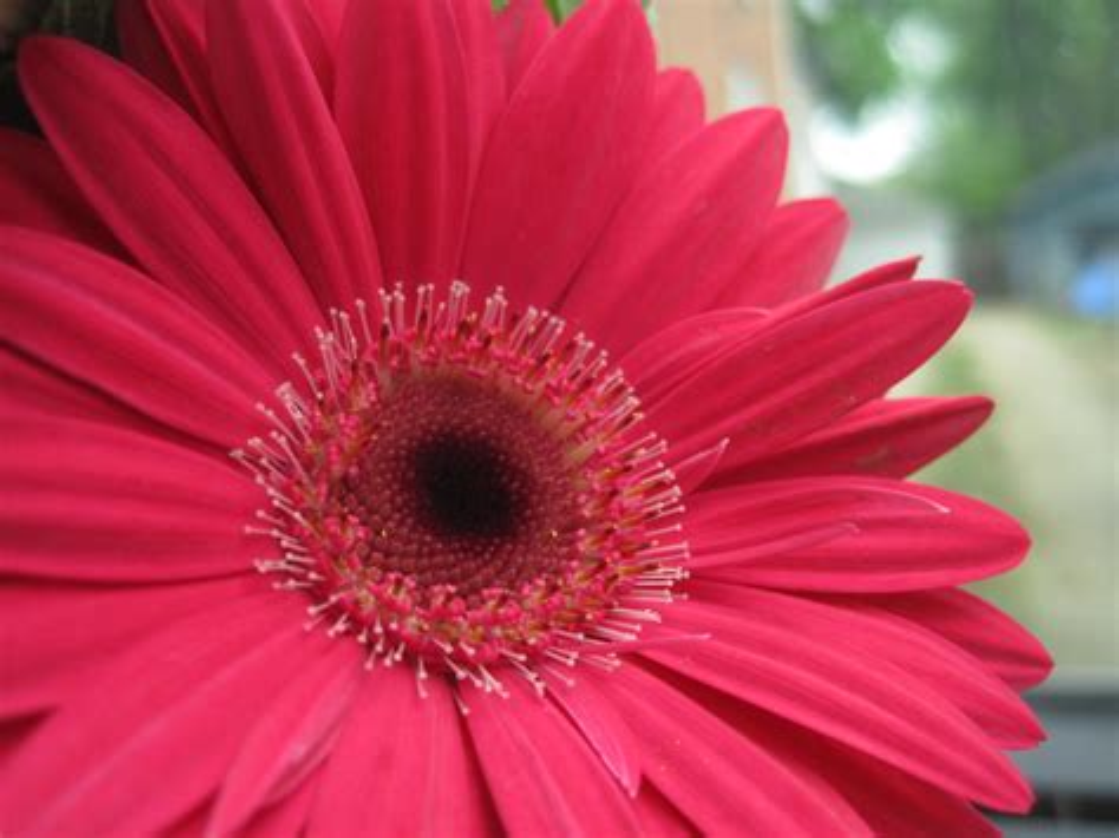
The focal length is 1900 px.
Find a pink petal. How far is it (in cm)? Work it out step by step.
Pixel: (841, 692)
Endpoints: (671, 612), (1030, 796)
Size in pixels = sqrt((1030 - 671)^2 + (796 - 612)^2) = 403 px
True size: about 2.7 cm
Depth = focal length * true size / size in pixels = 1900 * 2.7 / 403 = 12.7 cm
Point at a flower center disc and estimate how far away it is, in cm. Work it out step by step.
Pixel: (466, 492)
Endpoints: (267, 411), (673, 581)
Size in pixels = sqrt((673 - 267)^2 + (581 - 411)^2) = 440 px
True size: about 3.4 cm
Depth = focal length * true size / size in pixels = 1900 * 3.4 / 440 = 14.7 cm
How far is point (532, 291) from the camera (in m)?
0.14
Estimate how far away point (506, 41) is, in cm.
13.9
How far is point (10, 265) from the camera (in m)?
0.11
